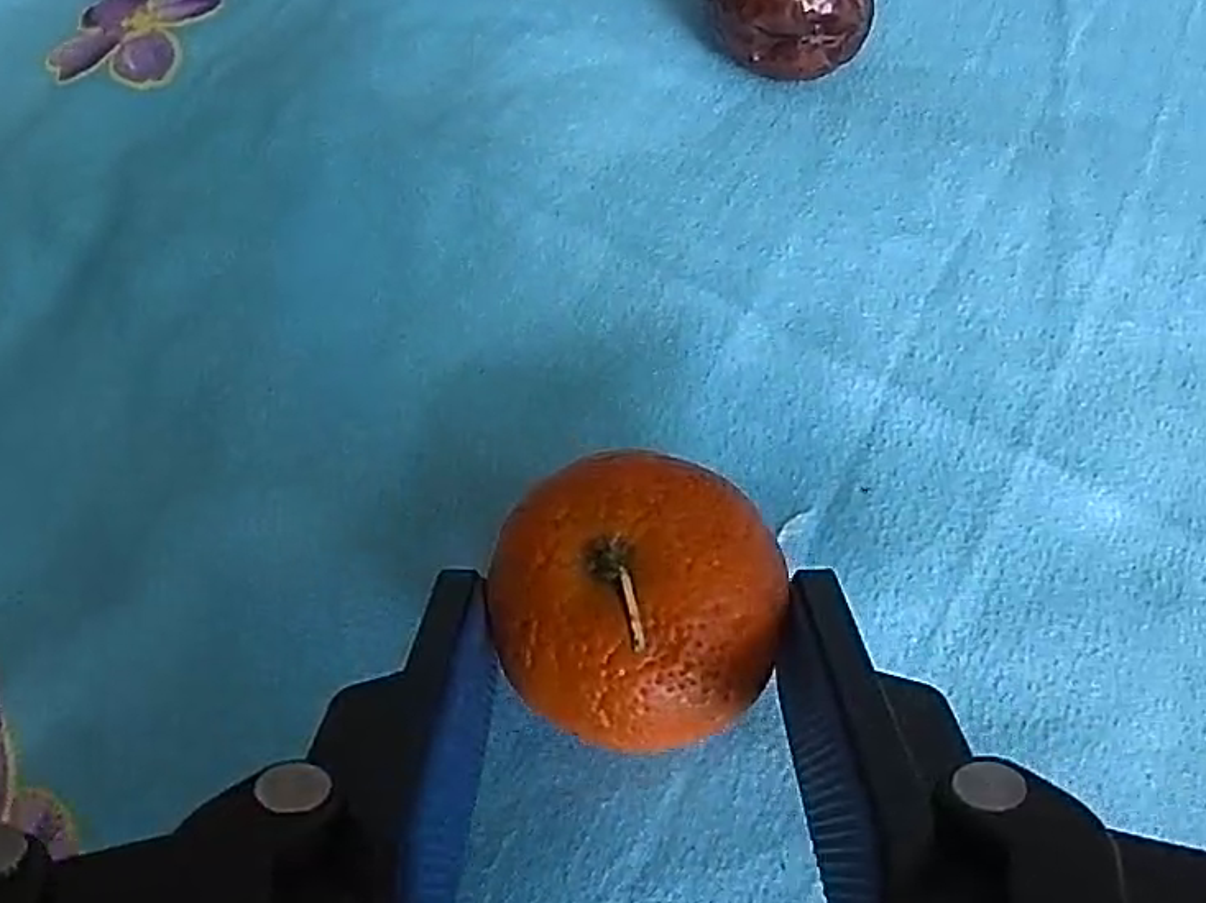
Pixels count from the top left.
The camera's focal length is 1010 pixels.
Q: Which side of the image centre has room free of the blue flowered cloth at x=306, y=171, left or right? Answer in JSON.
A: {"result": "right"}
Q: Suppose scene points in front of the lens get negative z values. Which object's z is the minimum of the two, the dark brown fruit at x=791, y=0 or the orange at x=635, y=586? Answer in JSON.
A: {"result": "the dark brown fruit"}
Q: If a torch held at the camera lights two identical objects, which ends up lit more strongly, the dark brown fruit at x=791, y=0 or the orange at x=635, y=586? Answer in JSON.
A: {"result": "the orange"}
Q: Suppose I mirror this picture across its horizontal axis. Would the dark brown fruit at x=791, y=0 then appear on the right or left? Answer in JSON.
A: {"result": "right"}
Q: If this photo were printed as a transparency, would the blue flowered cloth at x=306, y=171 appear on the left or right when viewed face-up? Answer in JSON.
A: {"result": "left"}
